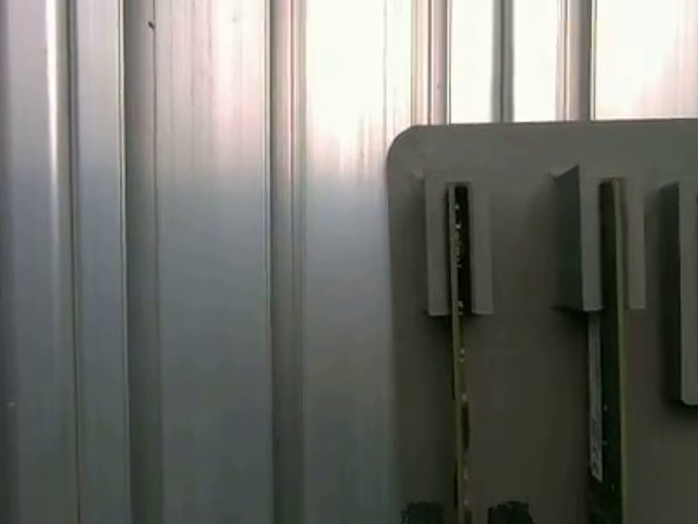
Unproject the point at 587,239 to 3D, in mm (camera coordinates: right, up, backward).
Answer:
(57, 5, -159)

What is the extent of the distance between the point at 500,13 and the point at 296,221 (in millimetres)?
81

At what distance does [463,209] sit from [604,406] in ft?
0.196

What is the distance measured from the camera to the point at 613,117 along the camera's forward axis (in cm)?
18.6

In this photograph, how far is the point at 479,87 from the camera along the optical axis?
19.0 cm

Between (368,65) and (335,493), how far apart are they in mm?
119

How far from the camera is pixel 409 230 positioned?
18.3 centimetres

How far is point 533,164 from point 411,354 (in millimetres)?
60

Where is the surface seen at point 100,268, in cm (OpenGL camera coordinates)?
(-6.8, -0.2, -19.7)

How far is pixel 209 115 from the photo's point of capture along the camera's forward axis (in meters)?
0.196

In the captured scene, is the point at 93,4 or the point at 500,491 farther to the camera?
the point at 93,4

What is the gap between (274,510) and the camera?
0.627 feet

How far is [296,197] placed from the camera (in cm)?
19.4

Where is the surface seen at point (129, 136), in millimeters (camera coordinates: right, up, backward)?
(-60, 34, -198)

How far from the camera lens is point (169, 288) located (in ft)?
0.641

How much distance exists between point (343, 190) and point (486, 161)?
40 millimetres

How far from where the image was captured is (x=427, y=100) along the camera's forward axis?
0.192 metres

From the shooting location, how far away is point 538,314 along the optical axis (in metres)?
0.178

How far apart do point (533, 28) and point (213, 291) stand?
0.115 meters
